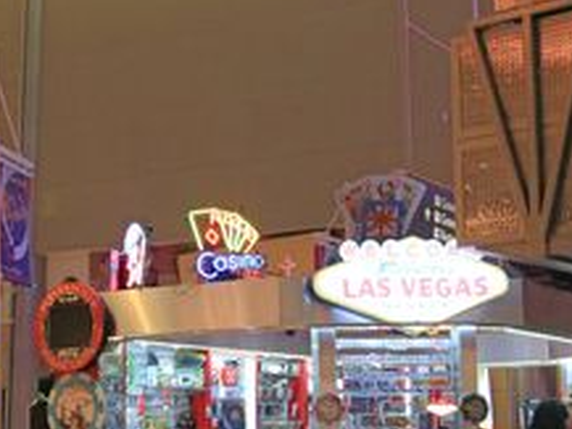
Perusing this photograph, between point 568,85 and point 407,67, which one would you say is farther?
point 407,67

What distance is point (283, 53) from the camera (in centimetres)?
1566

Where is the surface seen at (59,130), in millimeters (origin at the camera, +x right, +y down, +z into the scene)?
(-3101, -1148, 16797)

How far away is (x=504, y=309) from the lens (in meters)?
7.87

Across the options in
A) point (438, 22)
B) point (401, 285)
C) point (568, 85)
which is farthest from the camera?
point (438, 22)

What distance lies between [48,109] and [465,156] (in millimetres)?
11664

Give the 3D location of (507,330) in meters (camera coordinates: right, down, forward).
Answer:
(1.46, 0.77, 8.14)

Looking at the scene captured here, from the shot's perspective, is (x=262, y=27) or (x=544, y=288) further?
(x=262, y=27)

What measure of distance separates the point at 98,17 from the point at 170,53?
1263mm

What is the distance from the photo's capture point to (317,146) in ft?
50.1

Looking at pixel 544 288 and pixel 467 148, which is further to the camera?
pixel 544 288

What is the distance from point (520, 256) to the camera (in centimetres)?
597

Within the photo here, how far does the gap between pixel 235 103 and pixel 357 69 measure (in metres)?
1.65

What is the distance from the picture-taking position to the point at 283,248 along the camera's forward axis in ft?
44.9

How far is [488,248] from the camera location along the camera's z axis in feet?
19.7

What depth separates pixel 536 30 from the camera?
6.09 m

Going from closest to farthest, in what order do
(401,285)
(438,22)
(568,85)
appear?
1. (568,85)
2. (401,285)
3. (438,22)

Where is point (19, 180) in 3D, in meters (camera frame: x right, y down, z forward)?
(-1.91, -0.25, 8.79)

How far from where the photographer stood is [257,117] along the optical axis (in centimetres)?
1567

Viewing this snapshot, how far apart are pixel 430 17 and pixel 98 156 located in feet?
15.7

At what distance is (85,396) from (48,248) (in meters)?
8.77

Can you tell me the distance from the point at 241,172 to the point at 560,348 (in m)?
6.33

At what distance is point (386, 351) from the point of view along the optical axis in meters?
7.87
